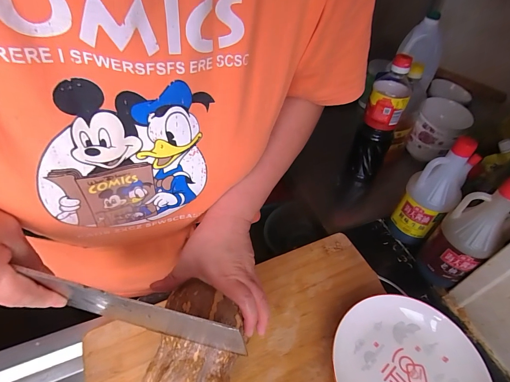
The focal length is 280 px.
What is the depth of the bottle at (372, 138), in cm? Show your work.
Edges: (403, 53), (349, 204)
Real size ≈ 35.0 cm
Size in the image = √((403 - 349)² + (204 - 53)²) = 160 px
Depth = focal length × real size / size in the image = 280 × 35.0 / 160 = 61.2 cm
